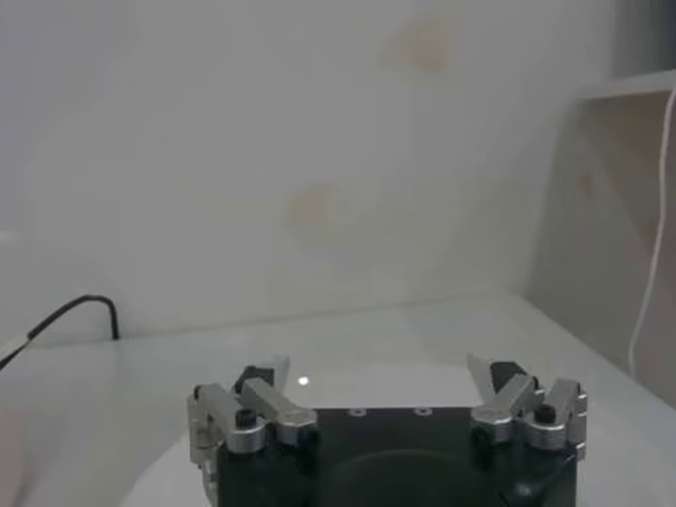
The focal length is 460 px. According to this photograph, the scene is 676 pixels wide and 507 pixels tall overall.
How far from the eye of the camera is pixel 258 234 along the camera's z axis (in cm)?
56.0

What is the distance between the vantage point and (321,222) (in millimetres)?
564

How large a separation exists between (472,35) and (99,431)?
1.833ft

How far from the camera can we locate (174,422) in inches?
15.40

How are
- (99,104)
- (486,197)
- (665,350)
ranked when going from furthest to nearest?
(665,350)
(486,197)
(99,104)

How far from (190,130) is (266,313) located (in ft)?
0.779

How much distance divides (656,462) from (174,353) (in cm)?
46.1

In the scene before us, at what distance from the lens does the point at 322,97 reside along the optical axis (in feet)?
1.729

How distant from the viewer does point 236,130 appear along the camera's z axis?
528 millimetres

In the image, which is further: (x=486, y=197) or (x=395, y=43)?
(x=486, y=197)

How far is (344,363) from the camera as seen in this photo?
1.522 feet

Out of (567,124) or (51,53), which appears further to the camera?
(567,124)

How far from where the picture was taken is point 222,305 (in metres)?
0.578

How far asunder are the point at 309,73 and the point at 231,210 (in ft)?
0.594

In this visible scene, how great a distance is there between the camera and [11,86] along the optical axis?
0.504 meters

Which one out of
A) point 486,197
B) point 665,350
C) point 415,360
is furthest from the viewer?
point 665,350

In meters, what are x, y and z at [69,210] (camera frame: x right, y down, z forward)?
(-0.308, -0.050, 0.533)

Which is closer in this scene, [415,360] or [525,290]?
[415,360]

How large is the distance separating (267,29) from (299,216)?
21.0 cm

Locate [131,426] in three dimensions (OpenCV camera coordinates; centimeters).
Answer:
(-17.6, 14.8, 39.1)

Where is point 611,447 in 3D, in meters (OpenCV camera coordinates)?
(0.191, 0.135, 0.303)

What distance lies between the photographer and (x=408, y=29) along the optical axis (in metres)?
0.517

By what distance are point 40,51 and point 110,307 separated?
0.951ft
